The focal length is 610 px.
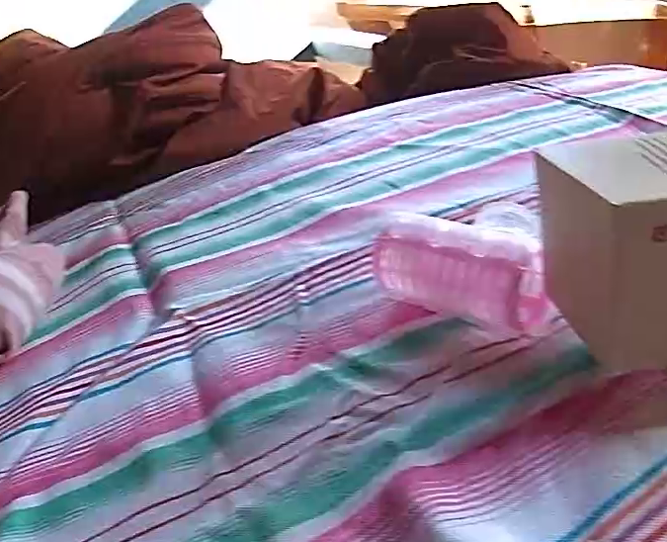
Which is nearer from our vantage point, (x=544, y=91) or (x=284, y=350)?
(x=284, y=350)

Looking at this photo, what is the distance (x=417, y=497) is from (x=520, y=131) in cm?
30.9

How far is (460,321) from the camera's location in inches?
8.60

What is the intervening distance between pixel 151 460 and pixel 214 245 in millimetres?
149

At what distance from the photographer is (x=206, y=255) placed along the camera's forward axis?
301 millimetres

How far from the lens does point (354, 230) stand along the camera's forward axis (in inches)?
11.71

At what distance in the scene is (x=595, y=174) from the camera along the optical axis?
0.151 meters

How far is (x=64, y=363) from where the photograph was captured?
0.242 m

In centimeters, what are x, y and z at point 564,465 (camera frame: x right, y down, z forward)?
(6.4, 4.8, 15.1)

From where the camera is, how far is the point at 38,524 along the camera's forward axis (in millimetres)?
160

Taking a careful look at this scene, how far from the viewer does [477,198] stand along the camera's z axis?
12.14 inches

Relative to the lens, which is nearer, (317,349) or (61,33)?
(317,349)

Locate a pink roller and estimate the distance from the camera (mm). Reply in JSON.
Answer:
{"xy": [452, 271], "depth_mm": 206}

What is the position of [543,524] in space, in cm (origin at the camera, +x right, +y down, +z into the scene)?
(5.4, 5.8, 13.5)

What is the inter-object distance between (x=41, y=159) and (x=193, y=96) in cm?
11.3

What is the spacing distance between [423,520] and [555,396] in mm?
62

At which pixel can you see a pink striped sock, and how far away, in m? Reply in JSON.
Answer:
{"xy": [8, 282], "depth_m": 0.253}

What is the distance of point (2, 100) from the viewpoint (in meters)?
0.355

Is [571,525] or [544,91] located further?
[544,91]
